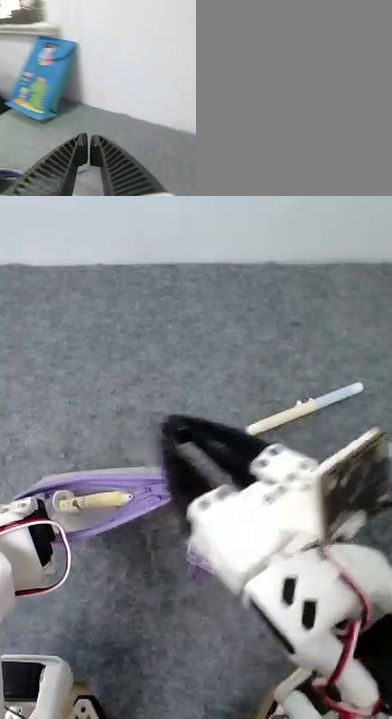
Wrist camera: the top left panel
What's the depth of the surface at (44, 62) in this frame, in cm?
65.2 cm
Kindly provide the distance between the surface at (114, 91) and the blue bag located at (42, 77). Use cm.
23.2 cm
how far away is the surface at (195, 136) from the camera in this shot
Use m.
0.480 m
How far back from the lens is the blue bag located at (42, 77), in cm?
64.1 cm
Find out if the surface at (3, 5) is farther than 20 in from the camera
Yes
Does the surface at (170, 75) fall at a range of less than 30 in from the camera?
Yes
